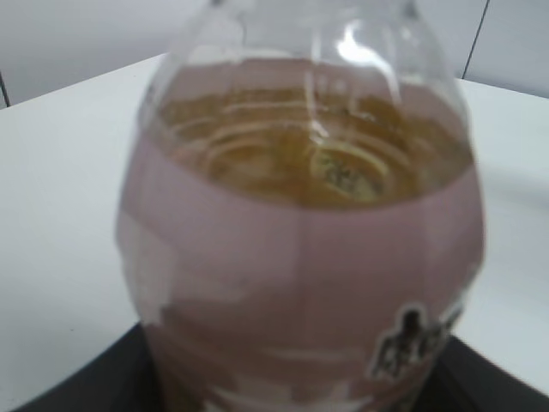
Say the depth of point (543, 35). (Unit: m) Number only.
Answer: 0.538
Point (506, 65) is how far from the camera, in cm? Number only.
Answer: 57.6
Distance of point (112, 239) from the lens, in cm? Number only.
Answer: 25.6
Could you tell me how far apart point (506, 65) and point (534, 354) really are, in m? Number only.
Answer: 0.474
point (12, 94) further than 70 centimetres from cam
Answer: no
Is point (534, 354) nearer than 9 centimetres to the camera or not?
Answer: no
